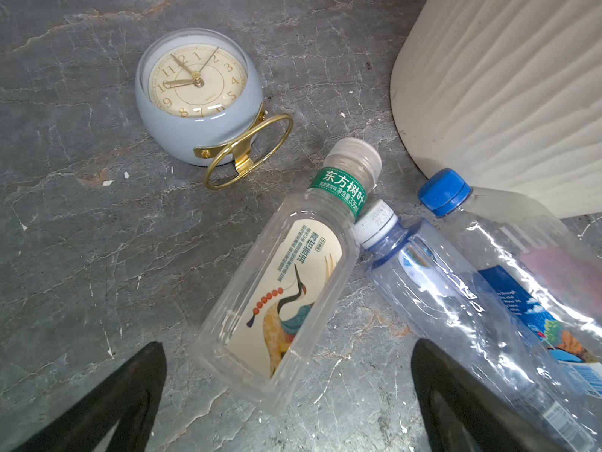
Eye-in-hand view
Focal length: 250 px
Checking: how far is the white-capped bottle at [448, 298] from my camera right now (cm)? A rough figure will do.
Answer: Roughly 16 cm
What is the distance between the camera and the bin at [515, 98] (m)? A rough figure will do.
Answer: Roughly 0.15 m
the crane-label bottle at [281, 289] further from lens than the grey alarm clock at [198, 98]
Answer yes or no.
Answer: No
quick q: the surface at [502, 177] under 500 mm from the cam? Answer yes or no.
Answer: Yes
